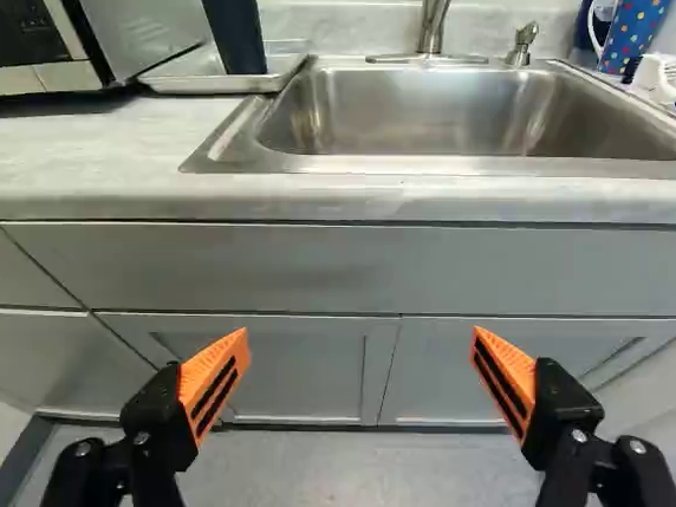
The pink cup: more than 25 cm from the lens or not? Not in this picture.
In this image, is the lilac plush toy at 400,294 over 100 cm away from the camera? Not visible.
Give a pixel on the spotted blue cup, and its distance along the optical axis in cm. 635,27, 47.7 cm
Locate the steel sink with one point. 441,112
